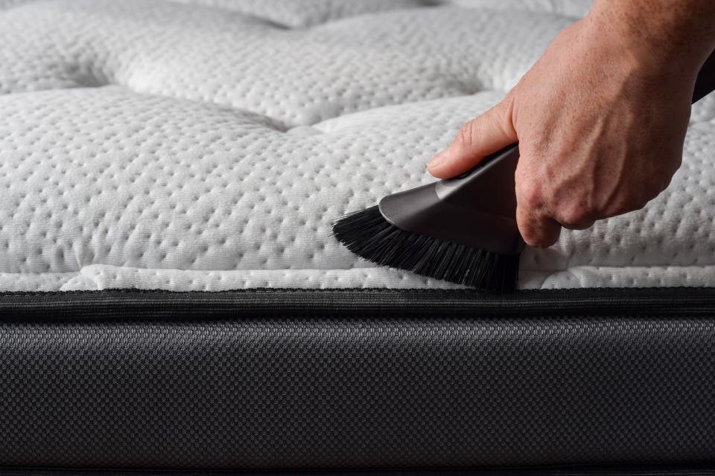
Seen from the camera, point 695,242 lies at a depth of 20 in.
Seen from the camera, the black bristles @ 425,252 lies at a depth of 20 in.
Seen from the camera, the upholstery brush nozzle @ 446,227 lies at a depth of 20 in.
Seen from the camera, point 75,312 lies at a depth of 19 in.
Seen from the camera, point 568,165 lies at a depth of 17 in.
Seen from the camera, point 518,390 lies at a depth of 19 in.
